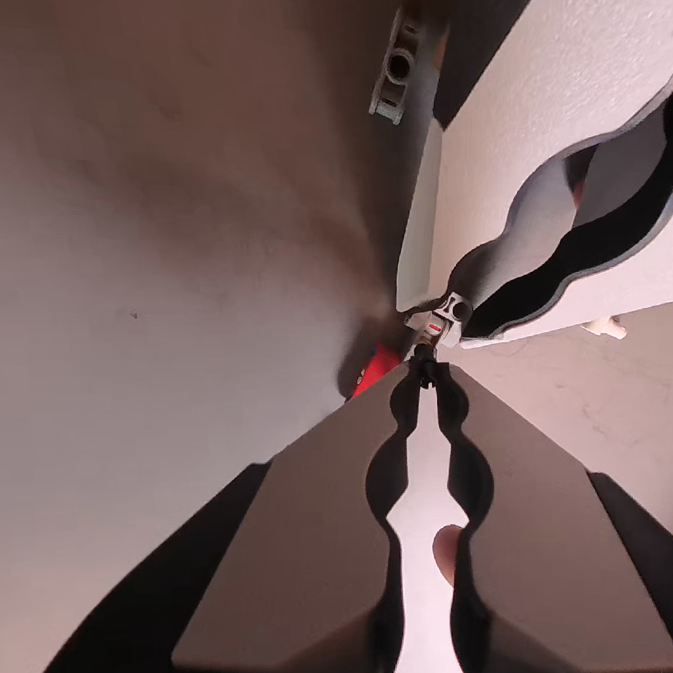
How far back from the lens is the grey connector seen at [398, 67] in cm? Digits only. 14.4
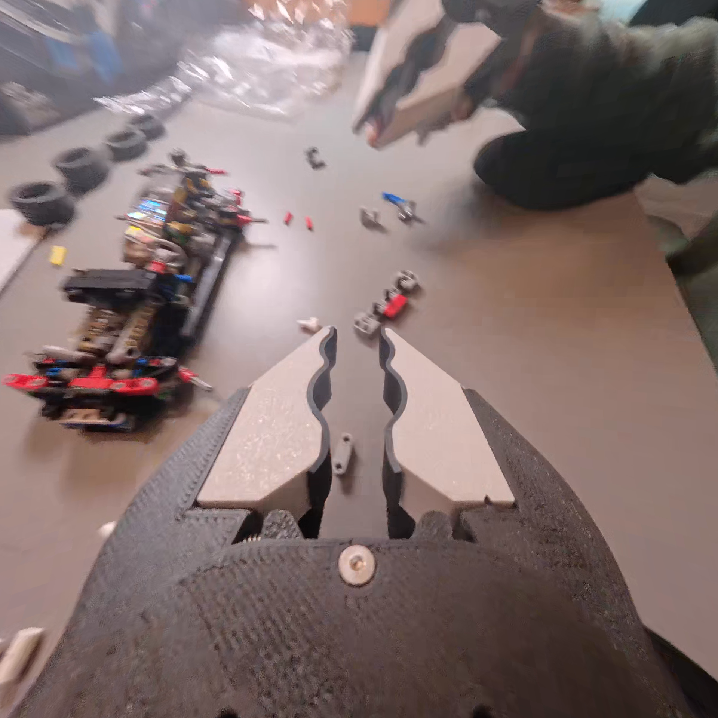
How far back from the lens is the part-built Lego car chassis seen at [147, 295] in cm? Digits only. 18.5
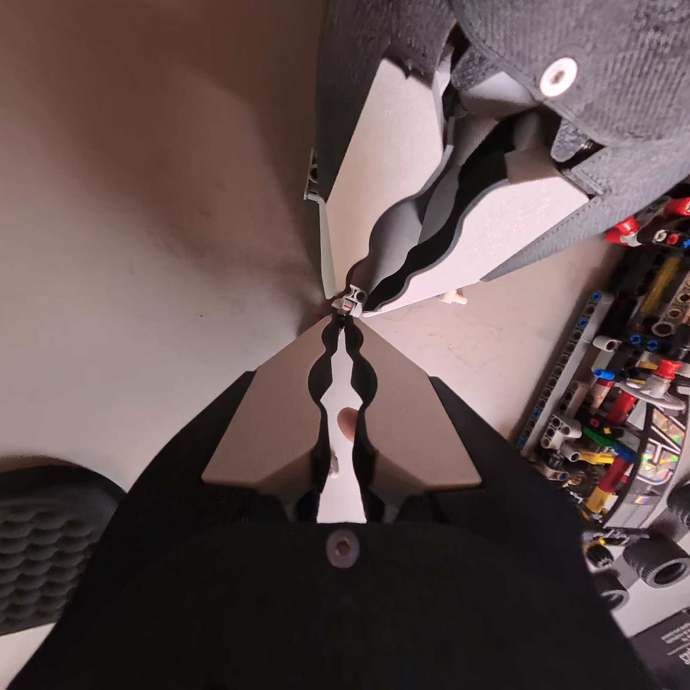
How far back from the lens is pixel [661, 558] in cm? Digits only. 24.6
